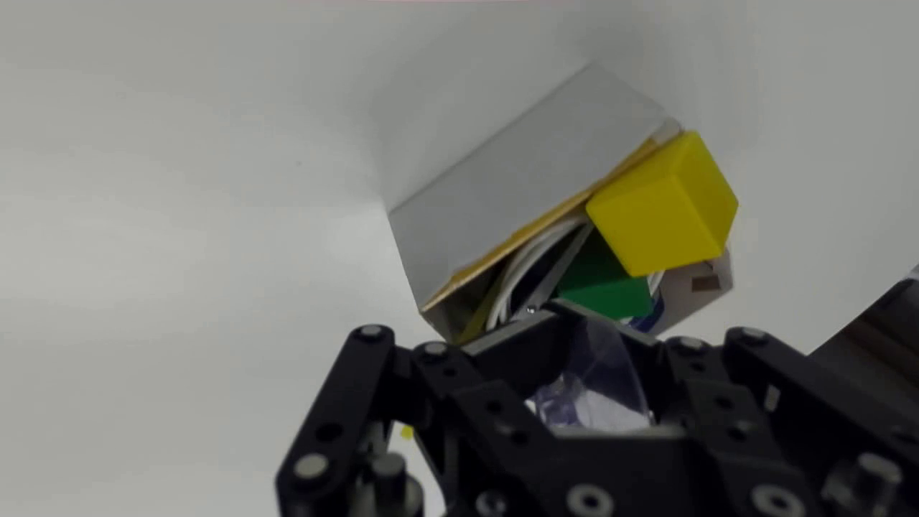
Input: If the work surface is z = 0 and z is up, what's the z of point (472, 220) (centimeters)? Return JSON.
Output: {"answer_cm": 6.4}
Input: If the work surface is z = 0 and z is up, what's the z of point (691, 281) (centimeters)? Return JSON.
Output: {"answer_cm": 7.7}
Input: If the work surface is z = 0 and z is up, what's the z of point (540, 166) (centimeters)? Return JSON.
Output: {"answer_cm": 6.0}
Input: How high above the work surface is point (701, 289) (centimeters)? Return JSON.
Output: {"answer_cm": 8.6}
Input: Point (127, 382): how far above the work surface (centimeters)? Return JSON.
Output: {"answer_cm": 0.0}
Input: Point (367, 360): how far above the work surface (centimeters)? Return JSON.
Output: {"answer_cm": 21.5}
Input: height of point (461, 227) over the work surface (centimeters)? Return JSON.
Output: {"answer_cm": 6.5}
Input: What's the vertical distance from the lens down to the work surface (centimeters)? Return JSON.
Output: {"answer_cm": 29.1}
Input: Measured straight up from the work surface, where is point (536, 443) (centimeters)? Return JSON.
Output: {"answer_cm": 25.5}
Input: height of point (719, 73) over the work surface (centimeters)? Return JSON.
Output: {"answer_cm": 0.0}
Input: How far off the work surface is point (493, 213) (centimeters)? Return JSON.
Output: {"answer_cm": 7.1}
